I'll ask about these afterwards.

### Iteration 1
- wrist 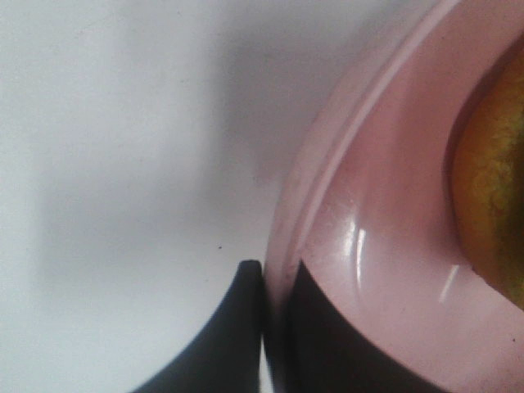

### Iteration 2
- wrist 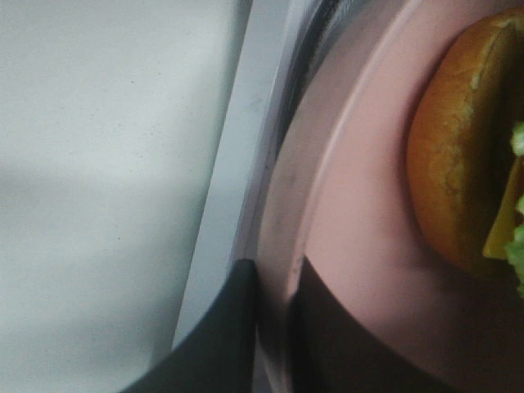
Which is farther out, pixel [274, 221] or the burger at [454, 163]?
the burger at [454, 163]
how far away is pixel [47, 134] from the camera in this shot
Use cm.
about 15.6 centimeters
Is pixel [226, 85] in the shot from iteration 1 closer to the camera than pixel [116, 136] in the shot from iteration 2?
yes
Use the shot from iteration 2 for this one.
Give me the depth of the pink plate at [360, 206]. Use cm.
about 14.3 centimeters
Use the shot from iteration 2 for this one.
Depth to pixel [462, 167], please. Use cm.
about 13.9 centimeters
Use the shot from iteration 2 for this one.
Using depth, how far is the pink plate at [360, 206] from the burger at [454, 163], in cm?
about 3.4 centimeters
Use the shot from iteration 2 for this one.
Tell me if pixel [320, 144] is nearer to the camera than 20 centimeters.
yes
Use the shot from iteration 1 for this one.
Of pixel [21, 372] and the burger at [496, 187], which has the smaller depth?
the burger at [496, 187]
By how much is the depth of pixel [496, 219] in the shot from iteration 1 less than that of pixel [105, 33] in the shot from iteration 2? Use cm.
3.7 centimeters
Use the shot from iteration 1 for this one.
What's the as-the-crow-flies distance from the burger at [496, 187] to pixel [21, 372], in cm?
about 17.0 centimeters
